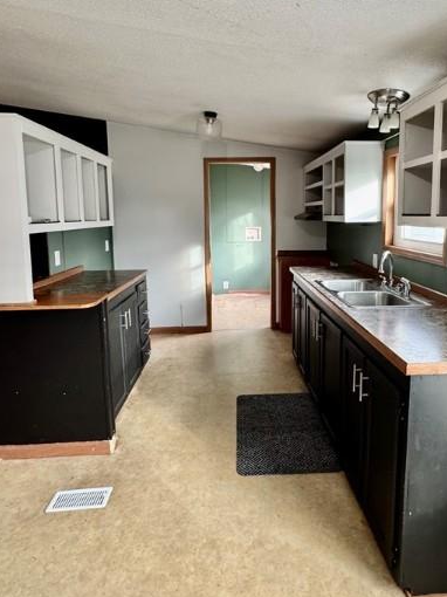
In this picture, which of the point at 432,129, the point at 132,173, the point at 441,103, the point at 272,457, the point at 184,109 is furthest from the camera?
the point at 132,173

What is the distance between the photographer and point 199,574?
71.1 inches

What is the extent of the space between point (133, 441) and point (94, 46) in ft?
8.26

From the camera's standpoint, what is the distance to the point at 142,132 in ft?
15.1

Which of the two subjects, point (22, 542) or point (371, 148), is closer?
point (22, 542)

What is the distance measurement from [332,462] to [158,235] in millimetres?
3388

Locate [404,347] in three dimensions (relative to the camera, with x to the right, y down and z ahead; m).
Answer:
(0.74, 0.19, 1.56)

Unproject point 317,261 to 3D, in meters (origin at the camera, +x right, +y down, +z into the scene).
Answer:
(1.18, -0.48, 4.68)

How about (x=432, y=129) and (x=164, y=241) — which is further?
(x=164, y=241)

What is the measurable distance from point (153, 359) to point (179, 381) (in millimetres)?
632

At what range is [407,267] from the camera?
2.74 meters

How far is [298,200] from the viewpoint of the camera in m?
4.86

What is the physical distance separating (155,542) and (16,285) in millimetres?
1585

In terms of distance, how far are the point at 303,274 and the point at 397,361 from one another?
202cm

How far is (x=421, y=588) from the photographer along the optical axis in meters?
1.62

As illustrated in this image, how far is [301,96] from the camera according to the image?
2.54m

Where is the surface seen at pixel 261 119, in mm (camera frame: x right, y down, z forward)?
(358, -1665, 3397)

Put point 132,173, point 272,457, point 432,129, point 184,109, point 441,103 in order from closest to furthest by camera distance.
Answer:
point 441,103
point 432,129
point 272,457
point 184,109
point 132,173

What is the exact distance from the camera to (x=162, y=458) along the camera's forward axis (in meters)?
2.62

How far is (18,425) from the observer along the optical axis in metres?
2.69

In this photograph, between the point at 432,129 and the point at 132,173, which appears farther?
the point at 132,173

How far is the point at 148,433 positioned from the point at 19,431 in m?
0.80

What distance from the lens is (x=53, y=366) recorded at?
2585 millimetres
